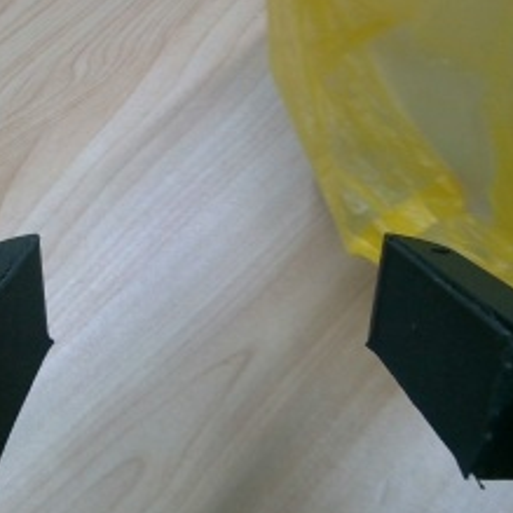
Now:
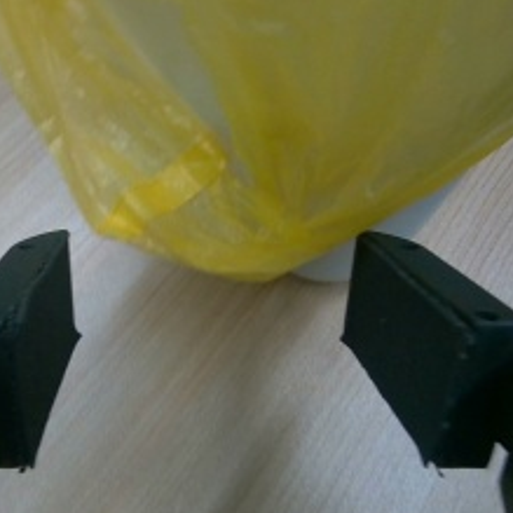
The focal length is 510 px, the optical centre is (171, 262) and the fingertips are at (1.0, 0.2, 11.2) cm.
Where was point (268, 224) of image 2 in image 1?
[508, 258]
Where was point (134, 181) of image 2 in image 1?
[381, 211]
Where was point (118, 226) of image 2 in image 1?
[364, 248]
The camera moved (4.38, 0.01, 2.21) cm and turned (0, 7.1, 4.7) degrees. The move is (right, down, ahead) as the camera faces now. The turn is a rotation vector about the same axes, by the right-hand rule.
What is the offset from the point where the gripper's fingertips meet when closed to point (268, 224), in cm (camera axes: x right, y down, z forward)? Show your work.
Same point in image 1: (508, 258)
Lens distortion: small
Without the rotation = (508, 258) rotated by (0, -7.1, -4.7) degrees = (422, 235)
Disparity in x = 422 - 268 = 154 px
Pixels from centre = 422 - 171 = 251 px
Depth = (focal length × move right - pixels from centre × move ahead) / disparity = (510 × 4.38 - 251 × 2.21) / 154 = (2233.8 - 554.71) / 154 = 1679.09 / 154 = 10.9 cm
Right of the camera = (x - centre x) × depth / focal length = (268 - 171) × 10.9 / 510 = 2.1 cm
Down from the camera = (y - centre y) × depth / focal length = (224 - 262) × 10.9 / 510 = -0.8 cm
From the fingertips = (right, down, depth) - fingertips = (2.1, -0.8, 10.9) - (1.0, 0.2, 11.2) = (1.1, -1.0, -0.3) cm
Would closing now pinch that exact spot? maybe
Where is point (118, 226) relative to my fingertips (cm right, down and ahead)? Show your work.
Same point in image 1: (364, 248)
Lens distortion: small
Without the rotation = (364, 248) rotated by (0, -7.1, -4.7) degrees = (293, 236)
Disparity in x = 293 - 118 = 175 px
Pixels from centre = 293 - 171 = 122 px
Depth = (focal length × move right - pixels from centre × move ahead) / disparity = (510 × 4.38 - 122 × 2.21) / 175 = (2233.8 - 269.62) / 175 = 1964.18 / 175 = 11.2 cm
Right of the camera = (x - centre x) × depth / focal length = (118 - 171) × 11.2 / 510 = -1.2 cm
Down from the camera = (y - centre y) × depth / focal length = (226 - 262) × 11.2 / 510 = -0.8 cm
From the fingertips = (right, down, depth) - fingertips = (-1.2, -0.8, 11.2) - (1.0, 0.2, 11.2) = (-2.2, -1.0, 0.0) cm
Would closing now pinch that exact spot? maybe
